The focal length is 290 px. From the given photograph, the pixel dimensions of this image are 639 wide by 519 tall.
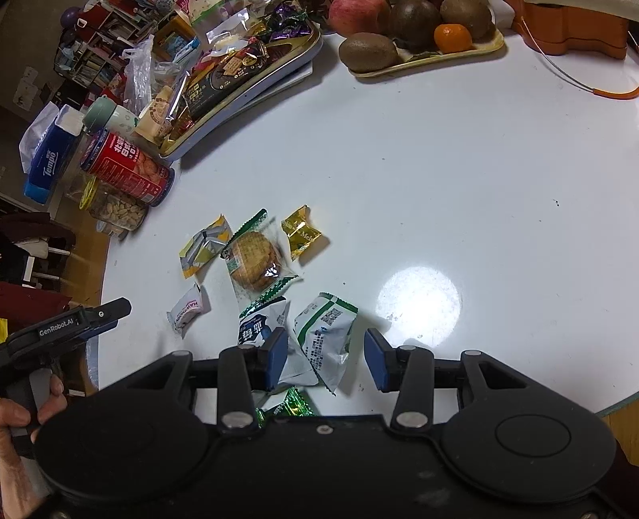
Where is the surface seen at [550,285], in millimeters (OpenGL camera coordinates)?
(154, -15, -164)

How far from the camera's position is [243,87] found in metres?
0.328

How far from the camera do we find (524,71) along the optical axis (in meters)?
0.210

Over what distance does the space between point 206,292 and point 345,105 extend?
10.33 inches

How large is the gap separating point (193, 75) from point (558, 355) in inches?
22.81

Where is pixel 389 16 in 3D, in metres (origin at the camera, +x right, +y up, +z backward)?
(0.072, 0.288, -0.254)

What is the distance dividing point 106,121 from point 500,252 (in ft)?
1.808

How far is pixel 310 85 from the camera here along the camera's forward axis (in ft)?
1.136

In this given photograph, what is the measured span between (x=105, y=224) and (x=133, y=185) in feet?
0.430

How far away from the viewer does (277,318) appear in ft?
0.799

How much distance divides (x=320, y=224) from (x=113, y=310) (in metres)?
0.218

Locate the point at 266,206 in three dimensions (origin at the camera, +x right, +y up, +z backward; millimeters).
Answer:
(-65, 60, -309)

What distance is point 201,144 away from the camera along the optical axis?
434 mm

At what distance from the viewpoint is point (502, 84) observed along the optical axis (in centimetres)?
21.9

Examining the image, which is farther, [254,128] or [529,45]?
[254,128]

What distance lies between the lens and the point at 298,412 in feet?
0.687

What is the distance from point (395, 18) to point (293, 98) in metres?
0.172

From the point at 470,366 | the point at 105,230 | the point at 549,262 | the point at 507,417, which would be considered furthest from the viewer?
the point at 105,230

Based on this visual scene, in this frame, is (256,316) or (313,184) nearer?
(256,316)

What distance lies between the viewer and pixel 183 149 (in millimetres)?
389

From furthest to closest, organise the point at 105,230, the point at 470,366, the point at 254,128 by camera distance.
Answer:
the point at 105,230 > the point at 254,128 > the point at 470,366

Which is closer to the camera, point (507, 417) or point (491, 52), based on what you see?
point (507, 417)

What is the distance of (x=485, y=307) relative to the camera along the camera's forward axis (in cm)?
18.4
